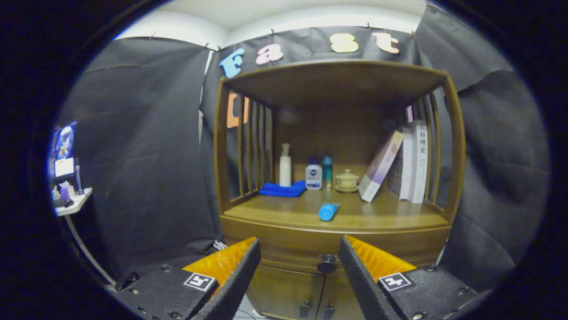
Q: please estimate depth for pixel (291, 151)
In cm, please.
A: About 68.4cm
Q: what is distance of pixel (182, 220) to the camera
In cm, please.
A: About 99.0cm
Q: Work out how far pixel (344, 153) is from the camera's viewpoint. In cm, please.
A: About 61.4cm
